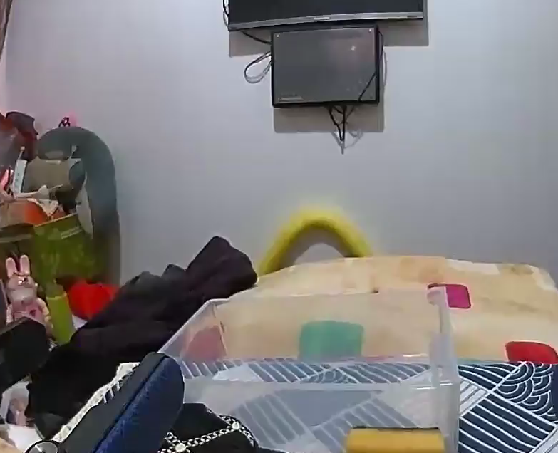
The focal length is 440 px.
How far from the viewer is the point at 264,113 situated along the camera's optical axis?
166.9 cm

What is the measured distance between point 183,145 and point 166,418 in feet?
5.770

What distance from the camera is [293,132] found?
5.443ft

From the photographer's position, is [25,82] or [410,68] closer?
[410,68]

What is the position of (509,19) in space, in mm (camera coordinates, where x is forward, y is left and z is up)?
(1345, -821, 789)

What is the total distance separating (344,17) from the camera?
4.725 ft

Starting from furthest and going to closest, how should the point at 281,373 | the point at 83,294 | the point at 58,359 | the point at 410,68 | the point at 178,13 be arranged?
1. the point at 178,13
2. the point at 410,68
3. the point at 83,294
4. the point at 58,359
5. the point at 281,373

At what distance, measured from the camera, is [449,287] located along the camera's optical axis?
83.8cm

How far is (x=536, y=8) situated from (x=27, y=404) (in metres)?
1.977

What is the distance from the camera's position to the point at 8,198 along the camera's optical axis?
149.4cm

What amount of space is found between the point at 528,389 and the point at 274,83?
1.426 meters

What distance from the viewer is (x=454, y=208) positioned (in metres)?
1.571

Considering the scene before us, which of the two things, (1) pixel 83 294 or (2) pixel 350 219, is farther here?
(2) pixel 350 219

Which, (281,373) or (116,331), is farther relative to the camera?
(116,331)

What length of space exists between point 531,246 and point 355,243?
27.96 inches

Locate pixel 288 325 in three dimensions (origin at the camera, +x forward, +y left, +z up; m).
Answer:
(0.465, -0.009, -0.106)

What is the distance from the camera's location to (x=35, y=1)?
1.820 metres

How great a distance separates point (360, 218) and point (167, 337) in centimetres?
100.3

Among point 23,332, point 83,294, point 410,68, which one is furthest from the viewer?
point 410,68

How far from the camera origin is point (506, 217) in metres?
1.527

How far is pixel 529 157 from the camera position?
57.09 inches

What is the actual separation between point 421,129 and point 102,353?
4.232 feet

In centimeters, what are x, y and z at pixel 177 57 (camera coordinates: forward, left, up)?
(170.2, 44.2, 69.0)
